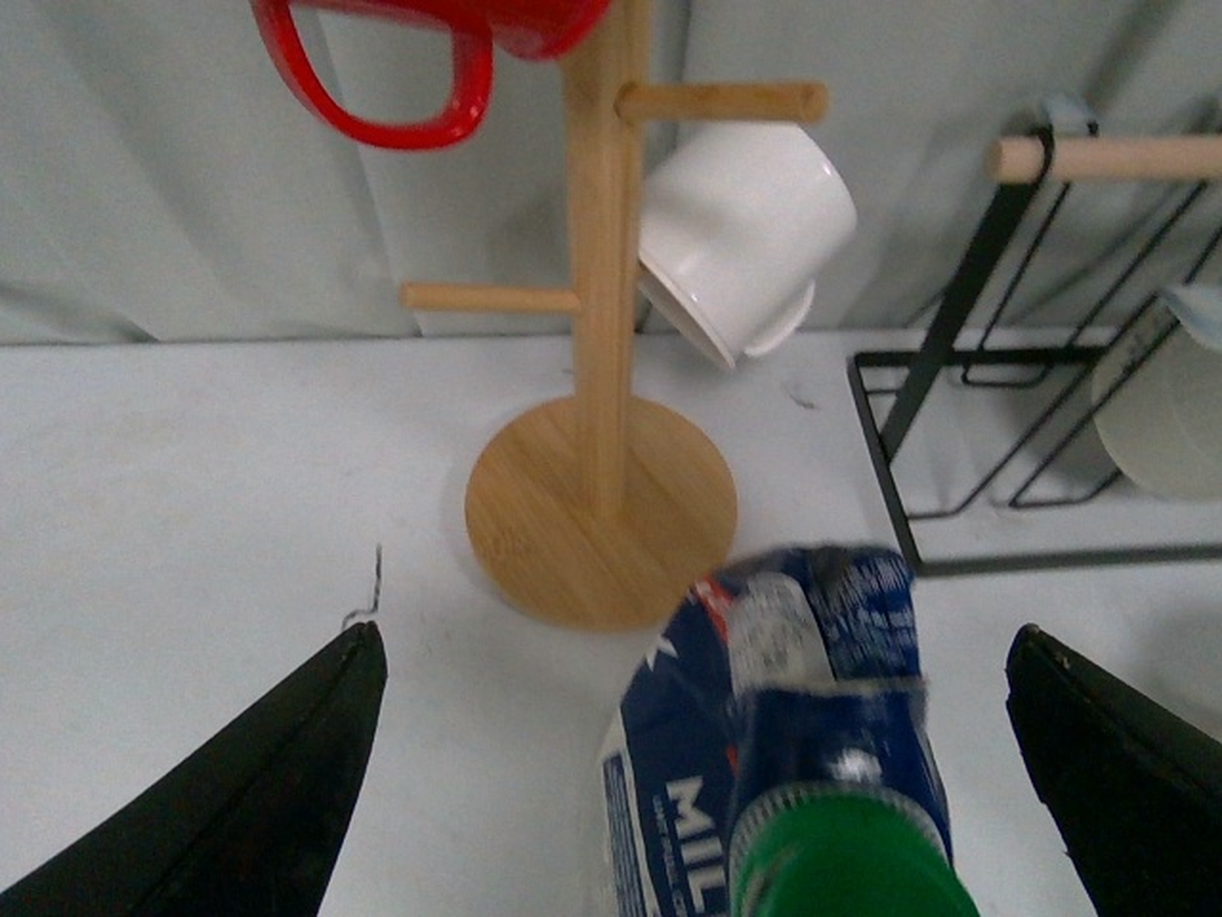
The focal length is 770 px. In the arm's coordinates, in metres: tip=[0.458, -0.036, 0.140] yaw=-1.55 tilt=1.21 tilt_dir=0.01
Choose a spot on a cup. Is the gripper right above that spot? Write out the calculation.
Cup: pixel (749, 209)
Spot straight below the gripper: (627, 838)
Offset right in the image ≈ 0.037 m
Offset up in the image ≈ 0.169 m
Image right, in the arm's axes = (cos(yaw), sin(yaw)) = (cos(-1.55), sin(-1.55)) = (0.021, -1.000)
Image up, in the arm's axes = (-sin(yaw), cos(yaw)) = (1.000, 0.021)
Move = offset right · image right + offset up · image up = 0.037 · (0.021, -1.000) + 0.169 · (1.000, 0.021) = (0.170, -0.033) m
Goal = tip + move = (0.458, -0.036) + (0.170, -0.033) = (0.628, -0.069) m
Distance to move = √(0.170² + (-0.033)²) = 0.173 m
Lined up (within 0.02 m)? 0.173 ≥ 0.02, so no
